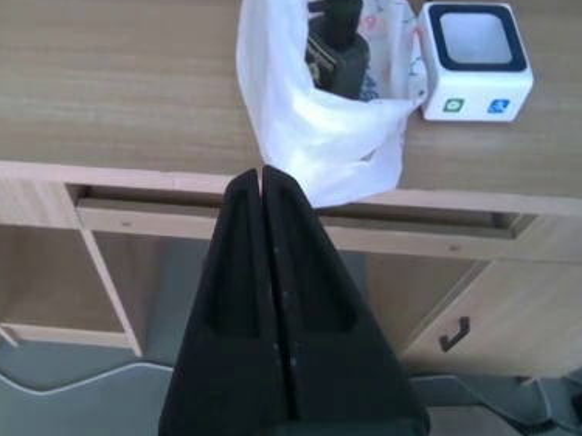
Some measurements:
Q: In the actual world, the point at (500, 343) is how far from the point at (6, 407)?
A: It comes to 0.945 meters.
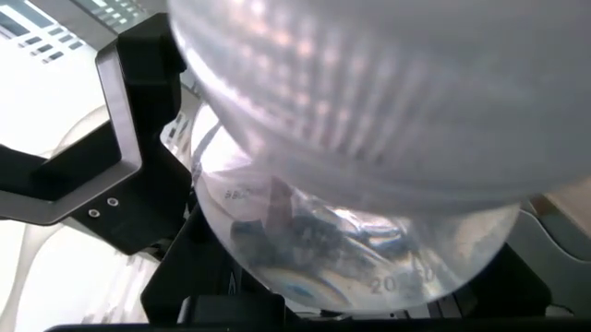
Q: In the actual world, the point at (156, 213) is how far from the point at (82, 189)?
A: It comes to 0.057 meters.
